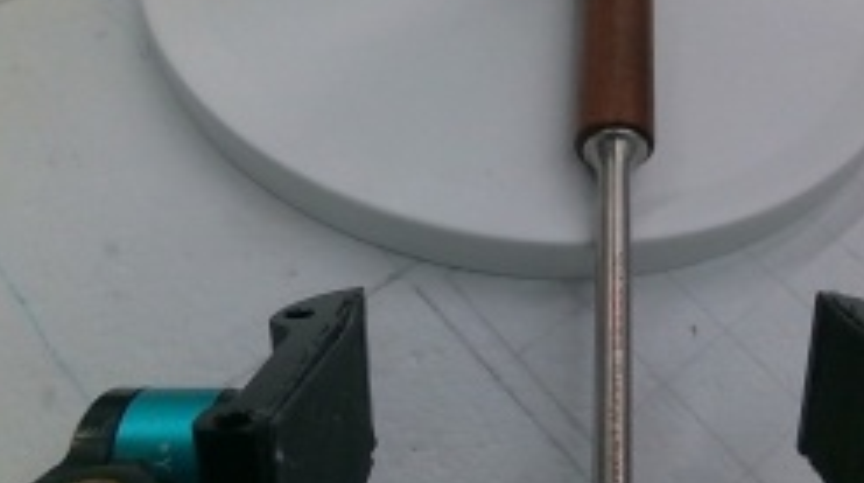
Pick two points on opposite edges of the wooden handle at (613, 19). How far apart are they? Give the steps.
True span ≈ 1.5 cm
Opposite edges: (582, 19), (648, 19)
Span in pixels = 648 - 582 = 66 px
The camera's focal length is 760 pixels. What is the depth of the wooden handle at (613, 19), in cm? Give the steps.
Depth = focal length × true span / span in pixels = 760 × 1.5 / 66 = 17.3 cm
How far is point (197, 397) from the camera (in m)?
0.081
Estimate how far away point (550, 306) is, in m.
0.164
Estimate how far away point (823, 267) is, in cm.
17.6
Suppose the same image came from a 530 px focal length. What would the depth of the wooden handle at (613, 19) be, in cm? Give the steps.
Depth = focal length × true span / span in pixels = 530 × 1.5 / 66 = 12.0 cm
